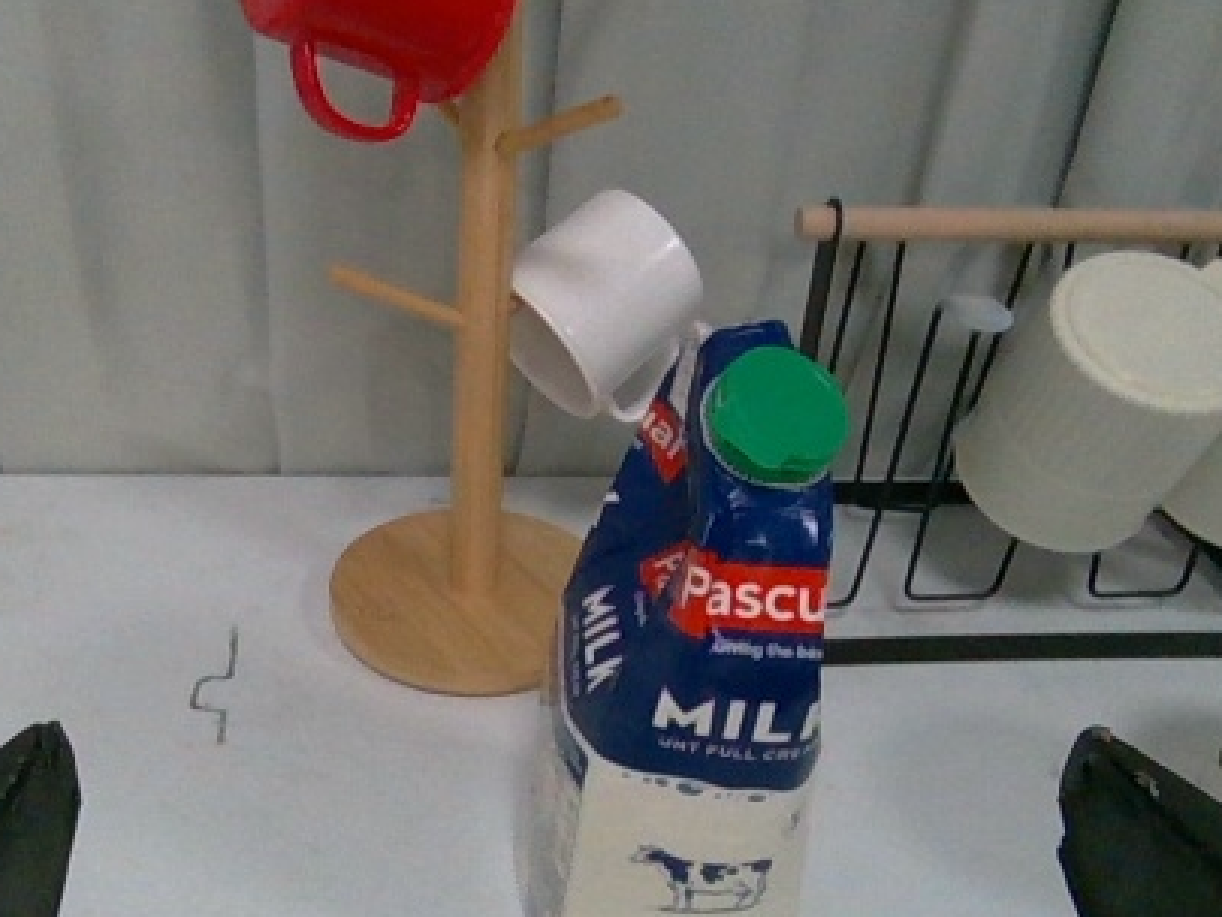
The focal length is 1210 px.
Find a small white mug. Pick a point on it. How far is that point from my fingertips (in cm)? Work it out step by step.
Where the fingertips would meet: pixel (542, 736), depth ≈ 10.2 cm
Small white mug: pixel (1132, 366), depth ≈ 41.7 cm
Forward = object depth − fingertip depth = 41.7 − 10.2 = 31.5 cm
Right of the fingertips ≈ 23.4 cm
Down from the fingertips ≈ -6.2 cm
Straight-line distance = √(forward² + right² + down²) = √(31.5² + 23.4² + (-6.2)²) = 39.7 cm
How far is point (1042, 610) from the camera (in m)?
0.539
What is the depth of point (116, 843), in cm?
42.4
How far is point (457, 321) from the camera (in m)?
0.457
